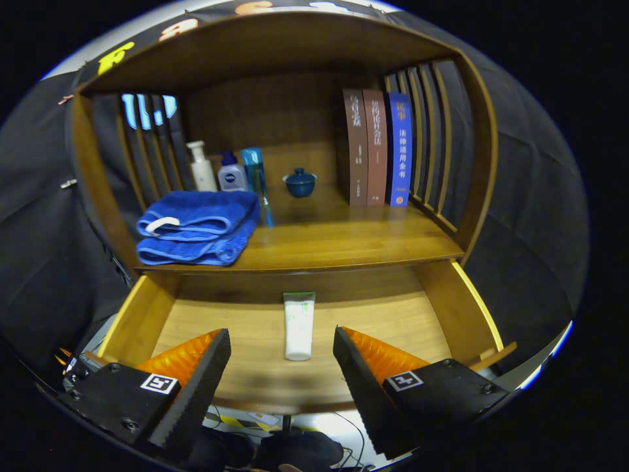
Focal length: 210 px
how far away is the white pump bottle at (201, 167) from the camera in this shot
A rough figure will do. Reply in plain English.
38 centimeters from the camera.
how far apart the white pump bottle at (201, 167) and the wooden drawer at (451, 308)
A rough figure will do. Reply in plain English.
Estimated: 55 centimeters.
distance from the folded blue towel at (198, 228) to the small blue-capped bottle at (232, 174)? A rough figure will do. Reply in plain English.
Approximately 21 centimeters.
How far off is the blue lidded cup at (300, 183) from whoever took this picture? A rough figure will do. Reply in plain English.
Close to 43 centimeters.
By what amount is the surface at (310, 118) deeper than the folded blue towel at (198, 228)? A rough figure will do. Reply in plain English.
The gap is 19 centimeters.
